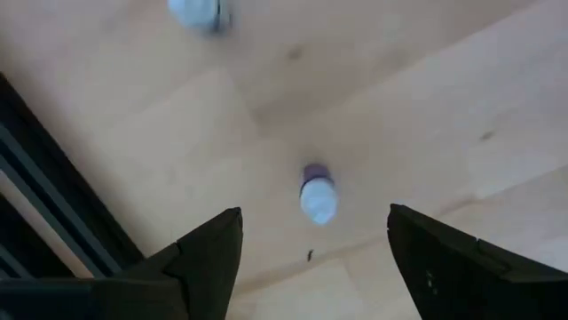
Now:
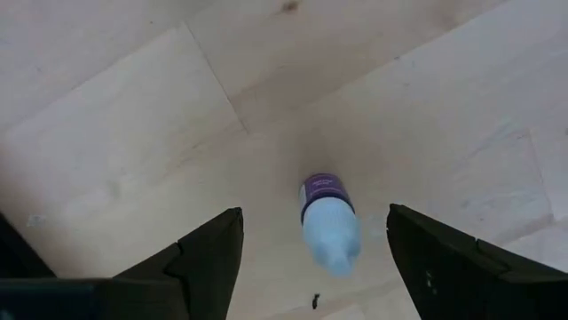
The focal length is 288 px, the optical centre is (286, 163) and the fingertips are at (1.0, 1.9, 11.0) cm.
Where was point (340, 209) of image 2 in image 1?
[326, 186]
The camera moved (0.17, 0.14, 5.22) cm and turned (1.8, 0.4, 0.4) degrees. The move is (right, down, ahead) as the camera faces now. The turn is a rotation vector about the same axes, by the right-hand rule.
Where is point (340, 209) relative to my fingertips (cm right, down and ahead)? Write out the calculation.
Match in image 1: (326, 186)
Lens distortion: small
With the camera's turn undone = (326, 186) rotated by (-1.8, -0.4, -0.4) degrees = (324, 195)
Parallax in x = 324 − 340 = -16 px
Pixels from centre = 324 − 286 = 38 px
Depth = (focal length × move right − pixels from centre × move ahead) / parallax = (288 × 0.17 − 38 × 5.22) / (-16) = (48.96 − 198.36) / (-16) = -149.4 / (-16) = 9.3 cm
Right of the camera = (x − centre x) × depth / focal length = (340 − 286) × 9.3 / 288 = 1.7 cm
Down from the camera = (y − centre y) × depth / focal length = (209 − 163) × 9.3 / 288 = 1.5 cm
From the fingertips = (right, down, depth) − fingertips = (1.7, 1.5, 9.3) − (1.0, 1.9, 11.0) = (0.7, -0.4, -1.7) cm
Would closing now pinch that exact spot? yes
